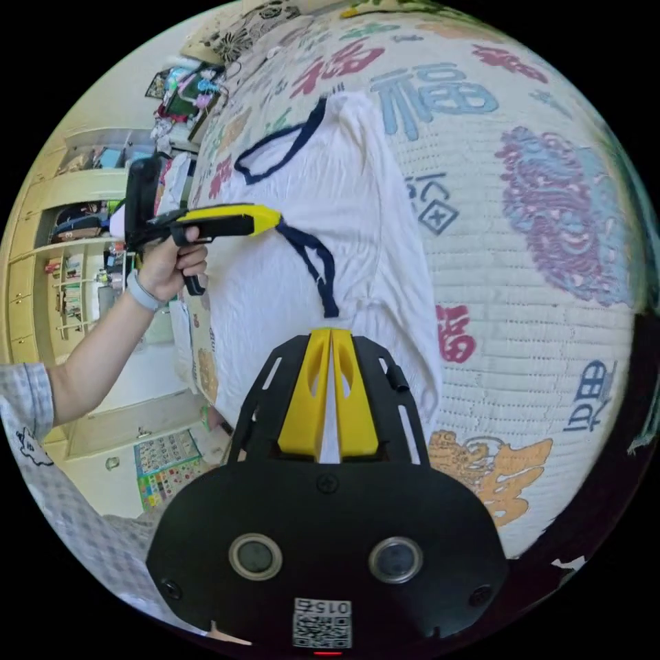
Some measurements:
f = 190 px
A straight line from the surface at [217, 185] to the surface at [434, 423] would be 637 millimetres long.
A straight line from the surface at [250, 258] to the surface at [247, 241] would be 33 millimetres long.
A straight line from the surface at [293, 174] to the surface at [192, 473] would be 1871 millimetres long.
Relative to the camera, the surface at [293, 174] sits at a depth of 199 millimetres.
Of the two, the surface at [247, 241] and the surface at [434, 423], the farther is the surface at [247, 241].
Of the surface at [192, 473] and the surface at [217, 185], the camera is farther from the surface at [192, 473].
